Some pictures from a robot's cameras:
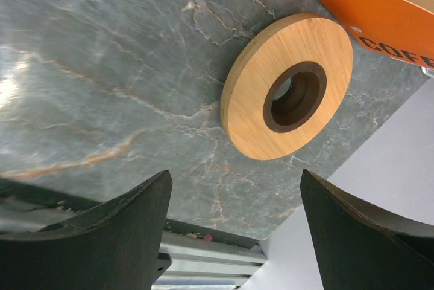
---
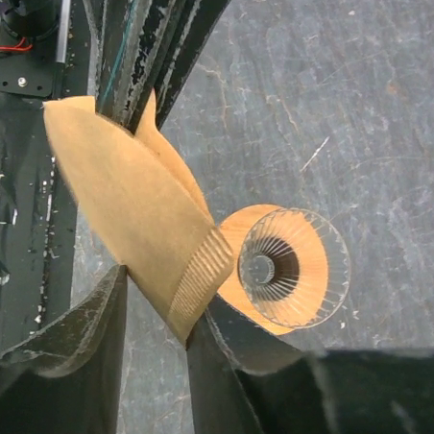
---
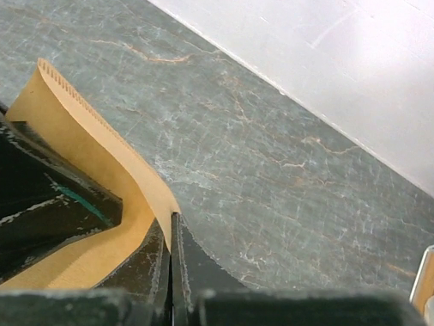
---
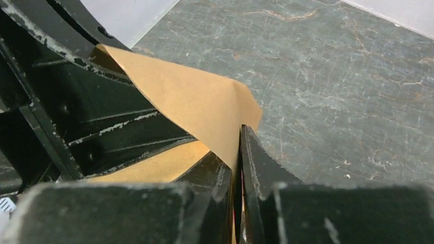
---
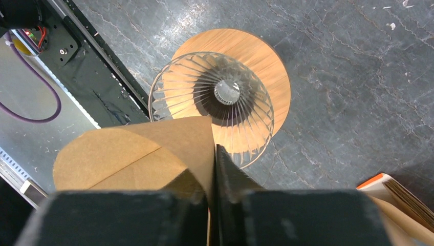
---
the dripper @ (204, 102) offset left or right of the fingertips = 0.3 inches to the left
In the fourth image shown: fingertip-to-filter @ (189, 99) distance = 1.7 inches
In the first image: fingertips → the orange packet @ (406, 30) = 5.4 inches
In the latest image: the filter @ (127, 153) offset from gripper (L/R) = 2.1 inches to the left
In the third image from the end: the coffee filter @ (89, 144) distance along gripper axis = 0.9 inches
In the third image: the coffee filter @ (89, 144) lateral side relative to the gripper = left
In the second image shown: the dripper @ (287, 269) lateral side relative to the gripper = right
